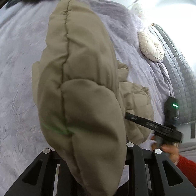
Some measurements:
The camera's distance to the spot at pixel (170,76) comes out to 0.973 m.
Judging by eye, the round furry cushion at (150,45) is 0.719 m from the camera.
In the comparison between the spot at pixel (40,41) and the spot at pixel (29,143), the closer to the camera is the spot at pixel (29,143).
The spot at pixel (40,41) lies at a distance from the round furry cushion at (150,45) of about 0.927 m.
Measured point to point, the spot at pixel (29,143) and the spot at pixel (31,129) are 0.040 m apart.
Of the spot at pixel (31,129) and the spot at pixel (39,53), the more distant from the viewpoint is the spot at pixel (39,53).
